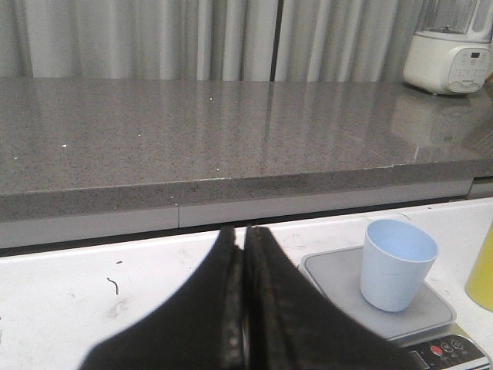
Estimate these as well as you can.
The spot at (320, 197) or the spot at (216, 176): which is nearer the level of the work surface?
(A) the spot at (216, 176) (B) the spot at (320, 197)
B
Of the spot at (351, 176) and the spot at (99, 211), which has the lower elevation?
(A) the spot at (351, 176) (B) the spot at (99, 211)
B
